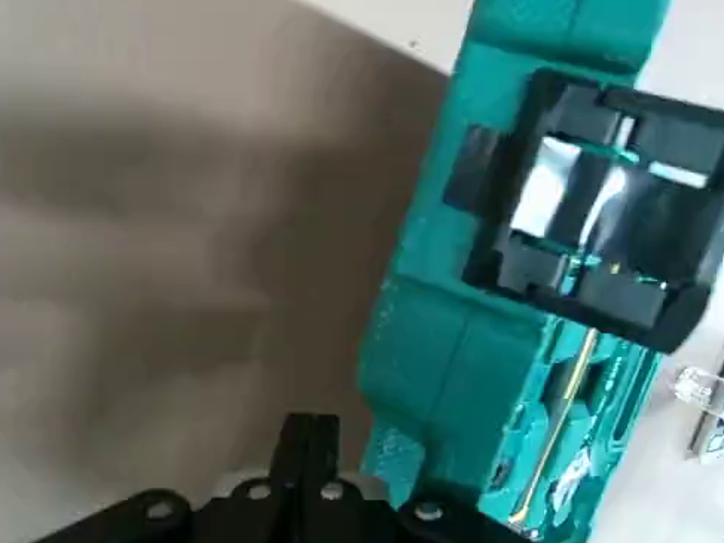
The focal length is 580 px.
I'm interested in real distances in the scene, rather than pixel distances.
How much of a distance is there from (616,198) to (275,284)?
0.17 metres

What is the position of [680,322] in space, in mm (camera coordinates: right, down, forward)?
(59, 9, 108)

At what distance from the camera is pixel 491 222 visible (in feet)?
0.41

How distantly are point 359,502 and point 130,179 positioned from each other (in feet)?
0.49

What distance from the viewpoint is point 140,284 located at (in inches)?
8.70

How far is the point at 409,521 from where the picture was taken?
10.6cm

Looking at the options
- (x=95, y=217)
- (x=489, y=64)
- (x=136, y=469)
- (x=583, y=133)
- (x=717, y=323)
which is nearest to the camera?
(x=583, y=133)

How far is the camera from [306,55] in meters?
0.24

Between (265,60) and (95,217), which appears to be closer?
(95,217)

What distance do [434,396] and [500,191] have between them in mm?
52

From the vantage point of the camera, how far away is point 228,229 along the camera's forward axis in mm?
237

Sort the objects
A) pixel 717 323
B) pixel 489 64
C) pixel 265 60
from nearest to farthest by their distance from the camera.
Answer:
pixel 489 64
pixel 265 60
pixel 717 323

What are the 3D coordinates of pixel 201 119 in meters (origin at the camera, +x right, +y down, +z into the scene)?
(-0.061, -0.058, 0.215)

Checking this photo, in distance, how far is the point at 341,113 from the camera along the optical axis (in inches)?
10.08

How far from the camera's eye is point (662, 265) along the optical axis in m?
0.10

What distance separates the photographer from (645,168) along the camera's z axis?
0.11 metres

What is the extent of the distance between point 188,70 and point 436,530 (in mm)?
176

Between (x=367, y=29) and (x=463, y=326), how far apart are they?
165 millimetres

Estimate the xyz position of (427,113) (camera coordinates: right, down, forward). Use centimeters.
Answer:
(3.3, -8.0, 29.1)

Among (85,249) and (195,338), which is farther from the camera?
(195,338)

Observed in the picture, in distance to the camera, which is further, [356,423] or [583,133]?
[356,423]

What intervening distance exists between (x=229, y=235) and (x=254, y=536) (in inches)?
6.27

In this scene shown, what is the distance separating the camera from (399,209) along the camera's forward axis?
29.7 centimetres
